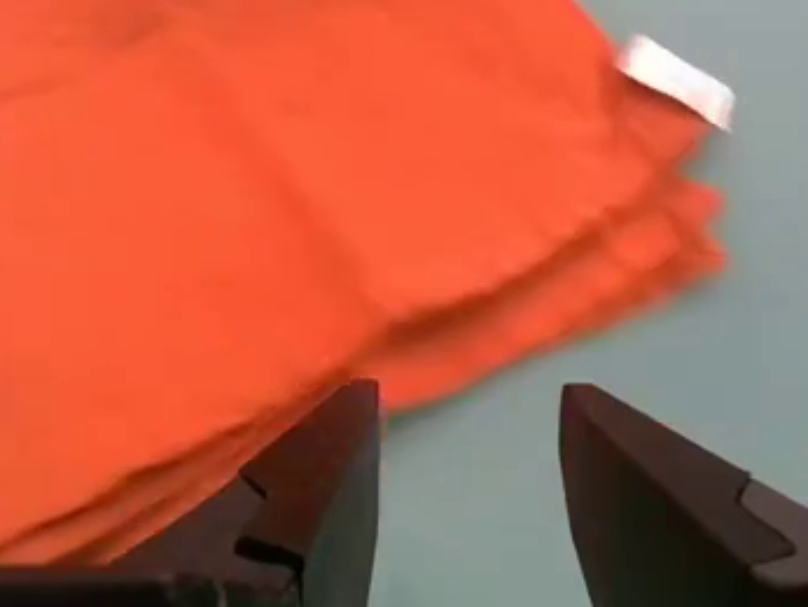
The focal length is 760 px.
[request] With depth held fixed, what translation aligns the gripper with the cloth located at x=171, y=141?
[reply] Left: 2.9 in, then up: 0.8 in.
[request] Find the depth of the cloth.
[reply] 8.1 in.
